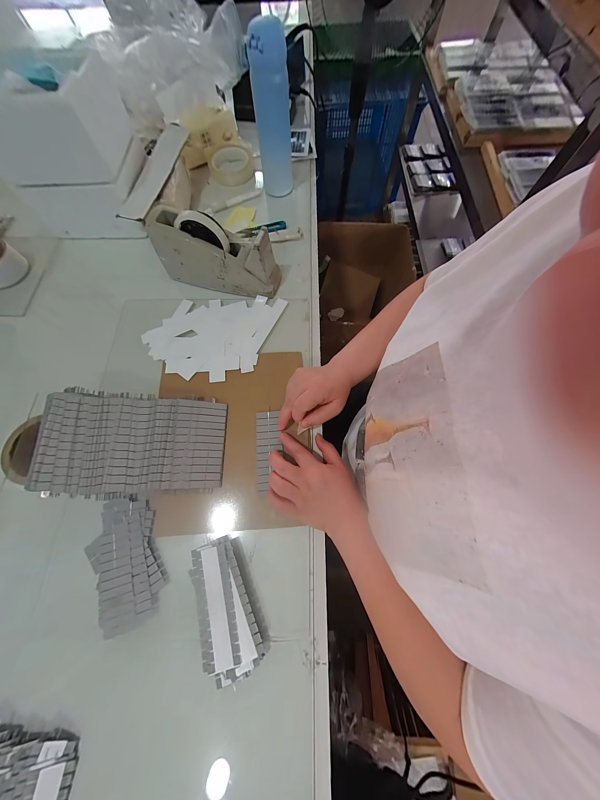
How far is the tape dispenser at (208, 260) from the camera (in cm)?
44.9
